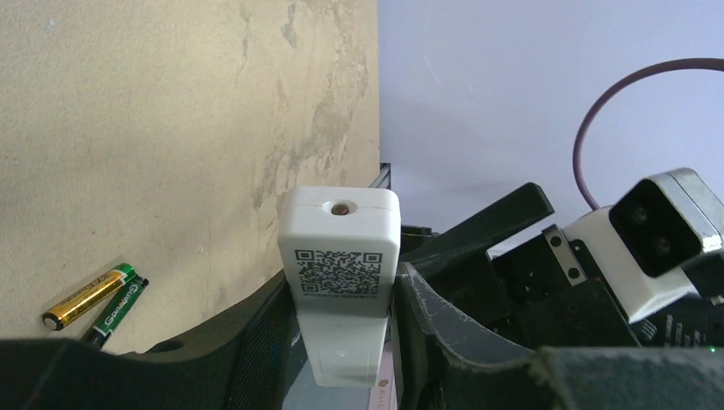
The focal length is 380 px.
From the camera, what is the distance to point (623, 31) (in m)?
0.609

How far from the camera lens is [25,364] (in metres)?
0.033

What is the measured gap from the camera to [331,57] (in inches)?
18.74

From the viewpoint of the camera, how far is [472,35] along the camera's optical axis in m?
0.678

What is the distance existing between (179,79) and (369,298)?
197 mm

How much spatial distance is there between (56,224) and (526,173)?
0.734m

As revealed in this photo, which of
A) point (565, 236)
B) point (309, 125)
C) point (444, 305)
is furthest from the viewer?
point (309, 125)

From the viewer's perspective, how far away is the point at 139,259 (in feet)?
0.726

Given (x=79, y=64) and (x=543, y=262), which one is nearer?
(x=79, y=64)

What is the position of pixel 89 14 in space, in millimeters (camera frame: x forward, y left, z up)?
(182, 131, 91)

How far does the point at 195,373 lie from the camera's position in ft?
0.157

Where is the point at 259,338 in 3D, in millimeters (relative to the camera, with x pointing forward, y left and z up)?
(78, 21, -27)

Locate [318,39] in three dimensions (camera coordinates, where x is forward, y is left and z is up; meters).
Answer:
(0.437, 0.051, 0.192)

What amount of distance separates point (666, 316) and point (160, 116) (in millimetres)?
328

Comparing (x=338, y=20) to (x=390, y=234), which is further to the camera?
(x=338, y=20)

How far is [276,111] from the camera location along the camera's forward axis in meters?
0.360

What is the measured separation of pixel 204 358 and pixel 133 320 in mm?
195

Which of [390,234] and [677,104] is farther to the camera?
[677,104]

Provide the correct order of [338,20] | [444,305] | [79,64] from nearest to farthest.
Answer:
1. [444,305]
2. [79,64]
3. [338,20]

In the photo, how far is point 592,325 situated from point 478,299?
2.31 inches

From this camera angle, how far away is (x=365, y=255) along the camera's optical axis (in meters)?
0.108

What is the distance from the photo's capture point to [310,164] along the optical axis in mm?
441

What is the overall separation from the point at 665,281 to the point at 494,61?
59.3cm
